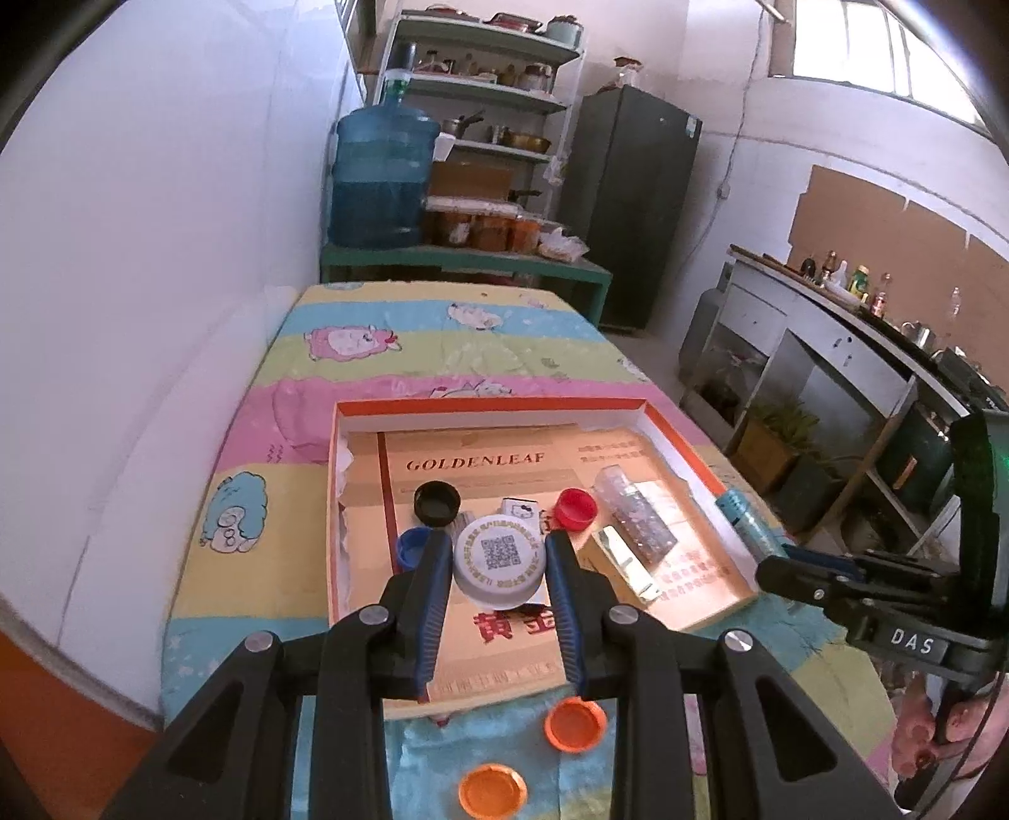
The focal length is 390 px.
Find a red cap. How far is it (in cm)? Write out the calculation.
Position in the image: (576, 508)
Opposite edges: (557, 500), (594, 519)
Apparent size = sqrt((594 - 557)^2 + (519 - 500)^2) = 42 px
Physical size ≈ 3.0 cm
Depth = focal length * physical size / apparent size = 390 * 3.0 / 42 = 27.9 cm
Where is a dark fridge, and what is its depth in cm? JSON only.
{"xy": [635, 143], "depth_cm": 148.4}
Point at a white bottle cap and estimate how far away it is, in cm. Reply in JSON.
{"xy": [499, 556], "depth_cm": 11.5}
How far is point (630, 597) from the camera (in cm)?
21.5
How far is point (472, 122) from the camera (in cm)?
153.3
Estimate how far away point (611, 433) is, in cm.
37.4
